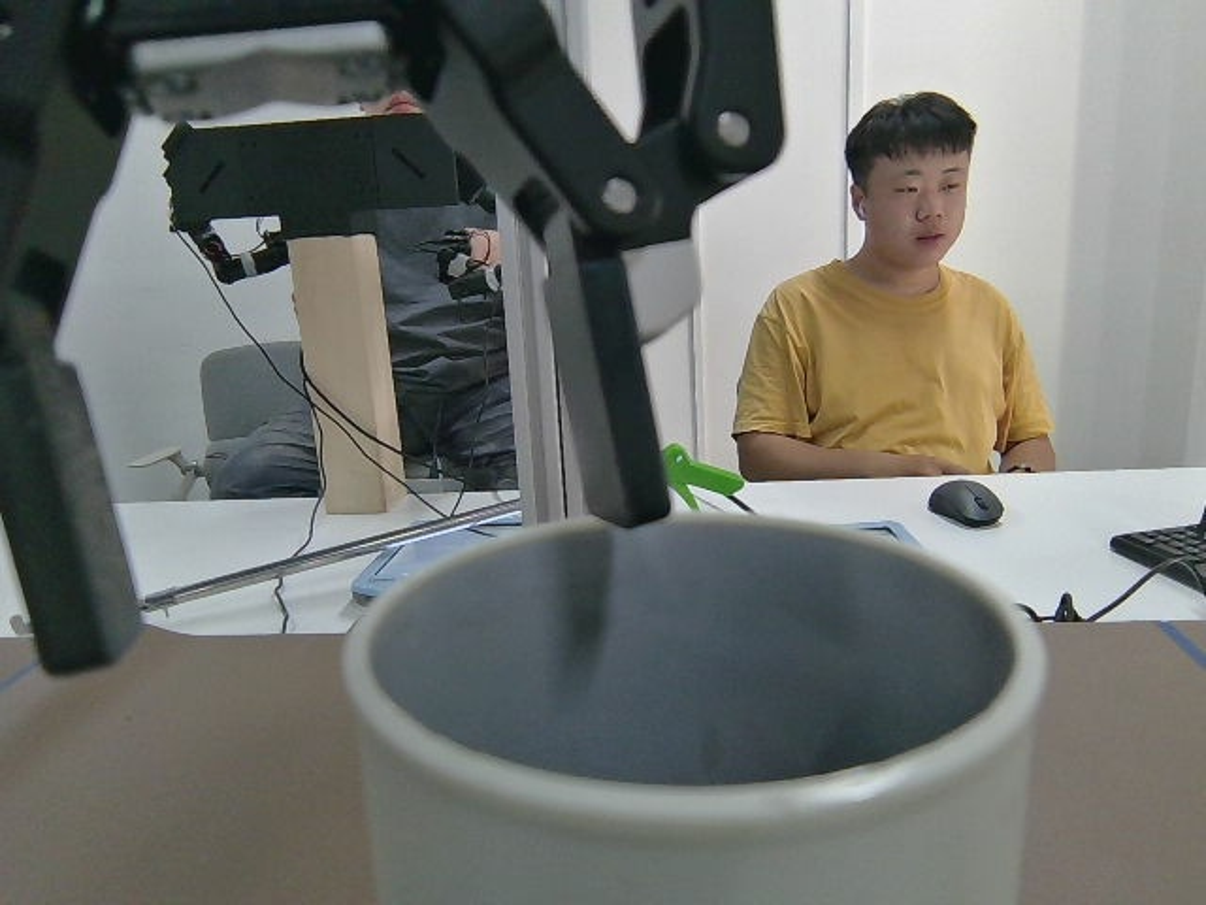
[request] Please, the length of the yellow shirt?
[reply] It's 0.530m long.
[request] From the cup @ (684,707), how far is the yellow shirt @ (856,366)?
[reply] Roughly 1.489m.
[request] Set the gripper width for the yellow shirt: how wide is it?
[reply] It measures about 0.281m.
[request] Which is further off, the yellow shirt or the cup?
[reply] That would be the yellow shirt.
